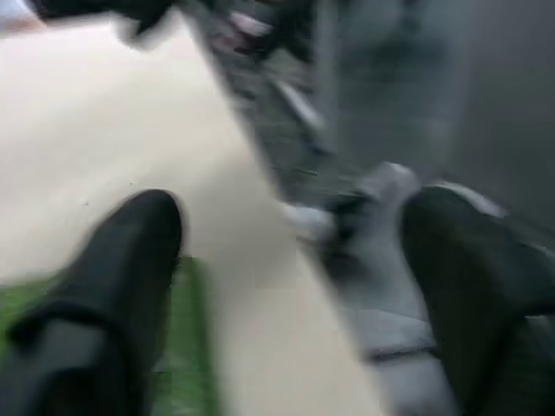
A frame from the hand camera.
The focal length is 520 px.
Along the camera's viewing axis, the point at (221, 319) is 22 cm out.
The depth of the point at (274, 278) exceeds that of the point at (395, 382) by 5 cm.
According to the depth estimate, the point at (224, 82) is 43 cm from the camera.
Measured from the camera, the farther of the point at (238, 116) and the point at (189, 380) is the point at (238, 116).
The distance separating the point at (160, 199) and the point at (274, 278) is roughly 15 cm.
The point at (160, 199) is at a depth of 10 cm.
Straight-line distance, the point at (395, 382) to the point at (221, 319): 8 cm.
